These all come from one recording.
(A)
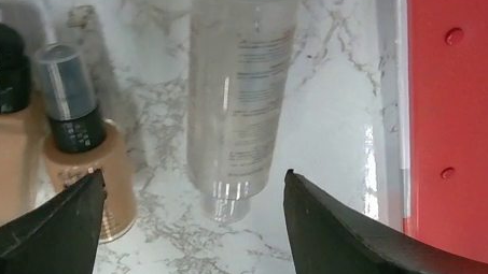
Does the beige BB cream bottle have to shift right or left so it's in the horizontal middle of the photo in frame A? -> Right.
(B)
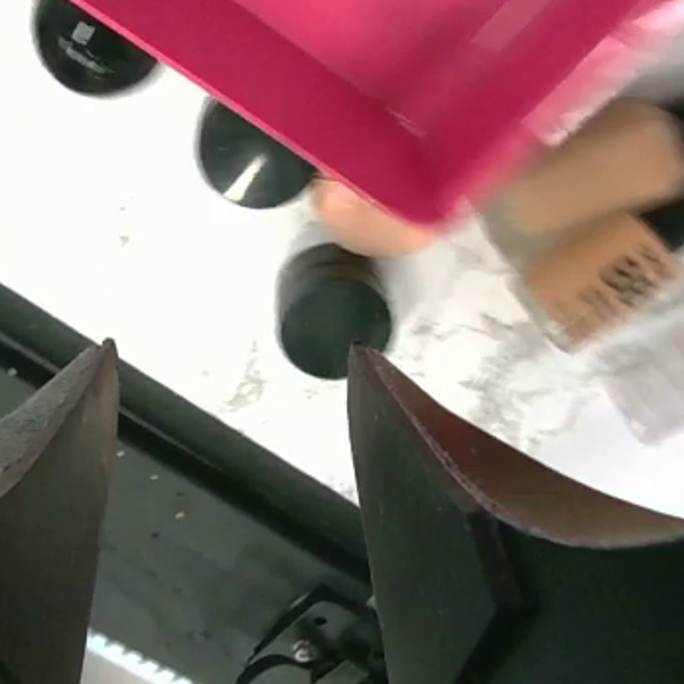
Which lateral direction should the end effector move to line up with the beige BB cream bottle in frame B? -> Right.
